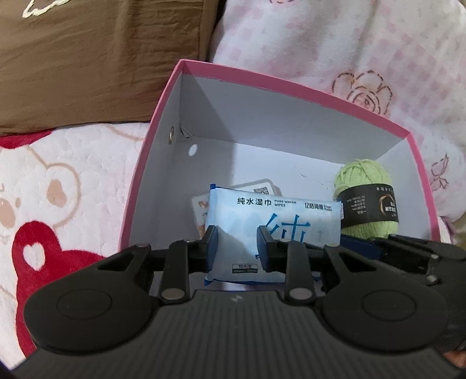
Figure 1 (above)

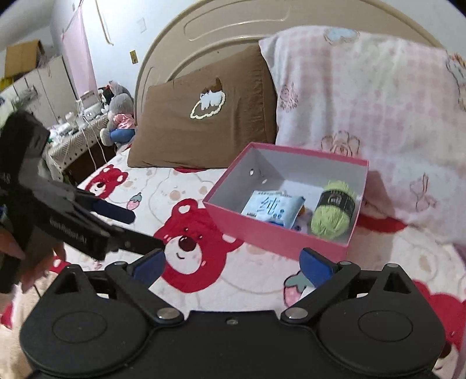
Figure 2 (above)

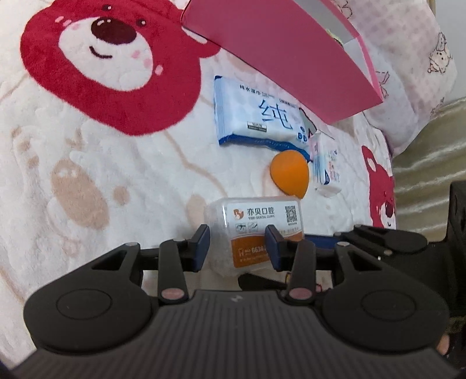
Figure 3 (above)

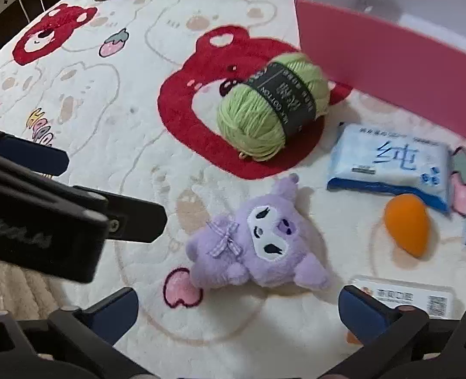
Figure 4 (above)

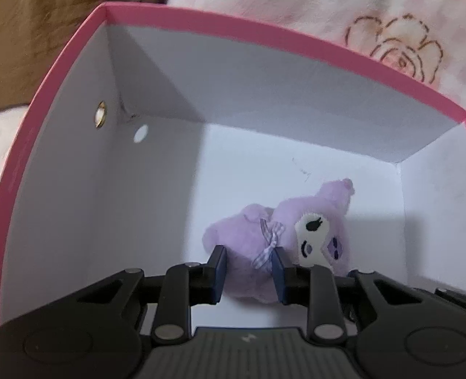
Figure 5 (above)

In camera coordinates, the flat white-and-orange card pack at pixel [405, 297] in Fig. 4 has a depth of 20.8 cm.
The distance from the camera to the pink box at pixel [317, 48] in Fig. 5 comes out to 13.8 cm.
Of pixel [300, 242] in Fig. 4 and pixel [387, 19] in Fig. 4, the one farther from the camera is pixel [387, 19] in Fig. 4.
